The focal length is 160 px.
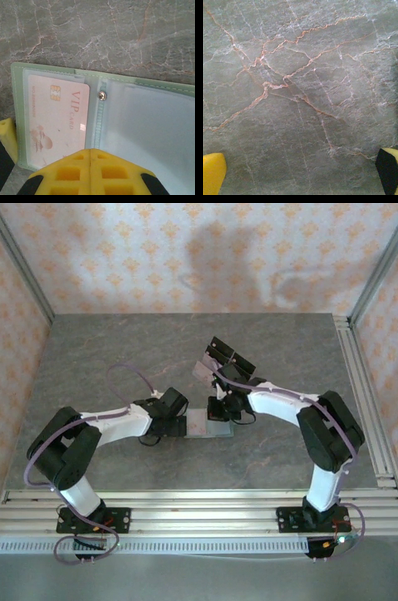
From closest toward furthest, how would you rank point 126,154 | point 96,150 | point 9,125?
point 96,150 → point 126,154 → point 9,125

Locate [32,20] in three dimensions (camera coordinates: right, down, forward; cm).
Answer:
(-5.3, -6.2, 12.4)

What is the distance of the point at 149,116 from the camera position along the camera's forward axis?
0.10m

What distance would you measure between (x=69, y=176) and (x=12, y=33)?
0.421ft

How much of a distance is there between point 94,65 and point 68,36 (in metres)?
0.03

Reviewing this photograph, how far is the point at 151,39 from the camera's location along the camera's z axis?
9.5cm

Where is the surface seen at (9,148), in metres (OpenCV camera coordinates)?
(-0.074, 0.043, 0.129)

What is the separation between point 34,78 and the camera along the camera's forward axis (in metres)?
0.14

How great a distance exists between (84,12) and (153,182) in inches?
4.15

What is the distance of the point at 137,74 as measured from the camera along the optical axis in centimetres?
10.2

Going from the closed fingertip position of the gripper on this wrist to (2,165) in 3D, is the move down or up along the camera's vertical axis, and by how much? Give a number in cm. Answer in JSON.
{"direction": "down", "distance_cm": 2.1}

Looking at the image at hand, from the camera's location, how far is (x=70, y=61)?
119 mm

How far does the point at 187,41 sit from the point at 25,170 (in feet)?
0.61

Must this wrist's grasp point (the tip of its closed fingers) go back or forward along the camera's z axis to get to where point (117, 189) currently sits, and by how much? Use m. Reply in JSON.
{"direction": "back", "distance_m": 0.034}

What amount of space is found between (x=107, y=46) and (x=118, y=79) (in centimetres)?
2.3

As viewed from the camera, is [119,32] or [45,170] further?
[119,32]

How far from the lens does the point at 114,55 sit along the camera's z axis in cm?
10.6

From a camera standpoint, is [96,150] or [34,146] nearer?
[96,150]

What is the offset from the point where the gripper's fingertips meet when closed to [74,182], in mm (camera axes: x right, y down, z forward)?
(-5, -2, -35)

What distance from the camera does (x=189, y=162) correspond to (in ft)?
0.33

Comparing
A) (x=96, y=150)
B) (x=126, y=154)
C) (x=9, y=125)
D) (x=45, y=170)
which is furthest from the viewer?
(x=9, y=125)

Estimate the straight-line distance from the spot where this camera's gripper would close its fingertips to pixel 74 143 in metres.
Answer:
0.04

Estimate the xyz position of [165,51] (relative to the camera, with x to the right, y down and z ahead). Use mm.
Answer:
(40, -27, 94)

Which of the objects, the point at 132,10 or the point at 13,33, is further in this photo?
the point at 13,33

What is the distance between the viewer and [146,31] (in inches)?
3.74

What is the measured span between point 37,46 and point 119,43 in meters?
0.07

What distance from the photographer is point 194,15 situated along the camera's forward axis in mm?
85
